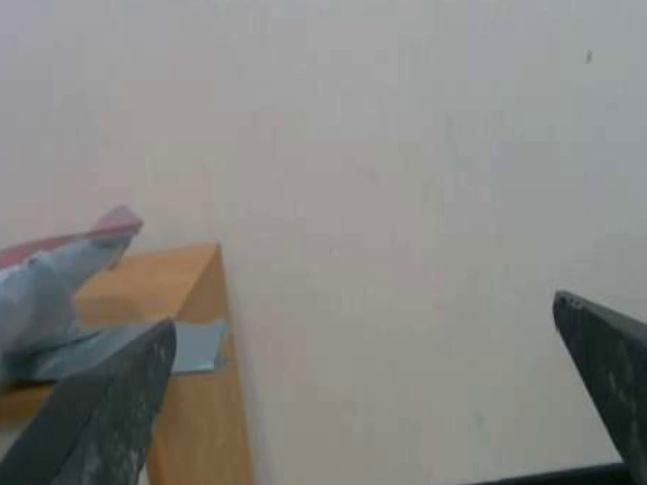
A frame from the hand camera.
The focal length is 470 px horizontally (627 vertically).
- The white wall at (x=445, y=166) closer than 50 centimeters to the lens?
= No.
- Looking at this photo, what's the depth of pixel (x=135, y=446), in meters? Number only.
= 0.102
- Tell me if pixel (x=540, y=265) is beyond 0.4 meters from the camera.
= Yes.
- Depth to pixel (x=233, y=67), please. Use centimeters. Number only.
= 68.2
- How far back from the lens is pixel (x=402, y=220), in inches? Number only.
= 28.7
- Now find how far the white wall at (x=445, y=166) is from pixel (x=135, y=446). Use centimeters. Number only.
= 66.6
